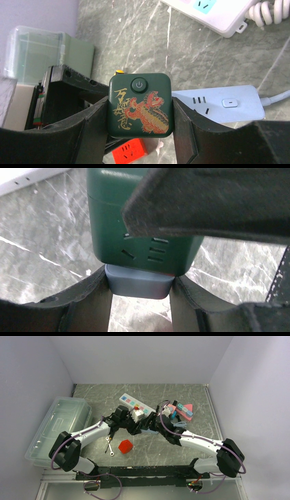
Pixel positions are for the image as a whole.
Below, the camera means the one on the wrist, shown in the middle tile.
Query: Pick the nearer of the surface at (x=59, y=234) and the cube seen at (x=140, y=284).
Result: The cube seen at (x=140, y=284)
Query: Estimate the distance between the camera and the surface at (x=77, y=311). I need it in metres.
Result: Approx. 0.071 m
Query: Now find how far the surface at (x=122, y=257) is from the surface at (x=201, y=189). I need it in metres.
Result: Approx. 0.055 m
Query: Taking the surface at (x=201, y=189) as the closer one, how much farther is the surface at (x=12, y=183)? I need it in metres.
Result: Approx. 0.150 m
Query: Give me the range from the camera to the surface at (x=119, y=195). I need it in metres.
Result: Approx. 0.071 m
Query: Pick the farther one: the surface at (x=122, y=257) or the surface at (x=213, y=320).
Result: The surface at (x=122, y=257)
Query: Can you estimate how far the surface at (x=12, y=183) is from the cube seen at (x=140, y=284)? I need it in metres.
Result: Approx. 0.198 m
